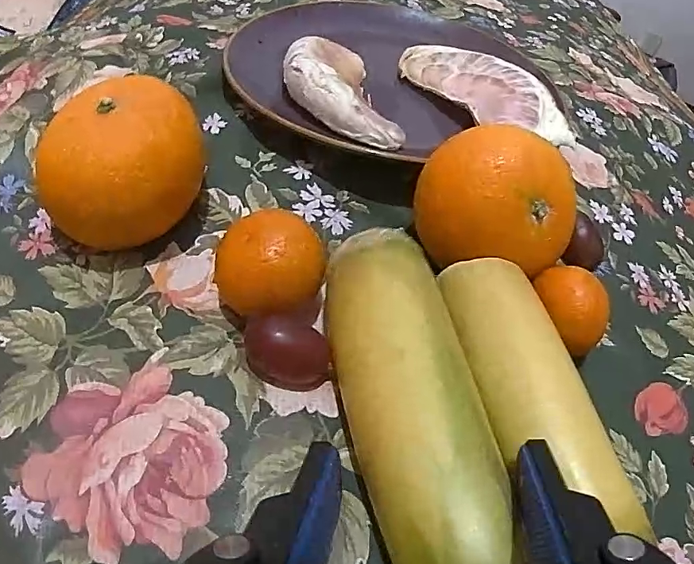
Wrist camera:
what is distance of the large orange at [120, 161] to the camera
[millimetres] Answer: The camera is 143 mm from the large orange at [120, 161].
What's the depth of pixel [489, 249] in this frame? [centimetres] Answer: The camera is 16.0 cm from pixel [489, 249].
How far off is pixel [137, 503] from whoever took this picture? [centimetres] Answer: The camera is 11.4 cm from pixel [137, 503].
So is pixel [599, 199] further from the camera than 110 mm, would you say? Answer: yes
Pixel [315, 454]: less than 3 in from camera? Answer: no
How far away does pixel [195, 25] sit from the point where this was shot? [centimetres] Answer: 28.7 cm from the camera.
